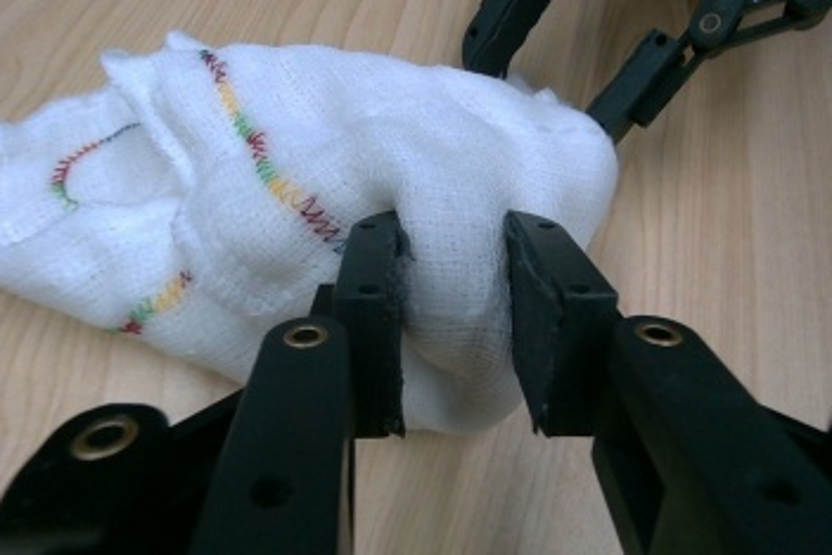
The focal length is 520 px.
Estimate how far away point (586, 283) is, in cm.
7.9
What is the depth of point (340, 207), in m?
0.109
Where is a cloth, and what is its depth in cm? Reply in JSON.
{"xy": [273, 164], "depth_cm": 11.6}
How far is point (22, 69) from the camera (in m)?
0.196
